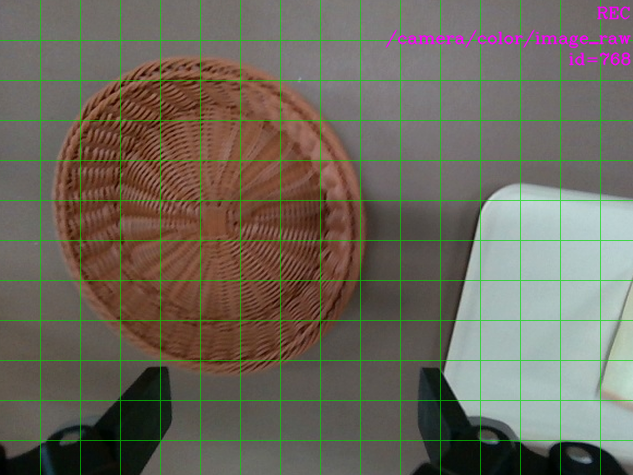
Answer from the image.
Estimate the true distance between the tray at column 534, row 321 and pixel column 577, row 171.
14.9 centimeters
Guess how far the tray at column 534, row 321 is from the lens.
41.2 centimeters
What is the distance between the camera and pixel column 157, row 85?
36.7 centimeters
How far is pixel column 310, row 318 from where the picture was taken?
40.1 centimeters
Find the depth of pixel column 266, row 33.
38.6 centimeters
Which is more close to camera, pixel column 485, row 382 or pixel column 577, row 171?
Pixel column 577, row 171
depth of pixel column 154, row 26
39.9 centimeters
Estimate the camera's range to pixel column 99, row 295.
42.5 centimeters
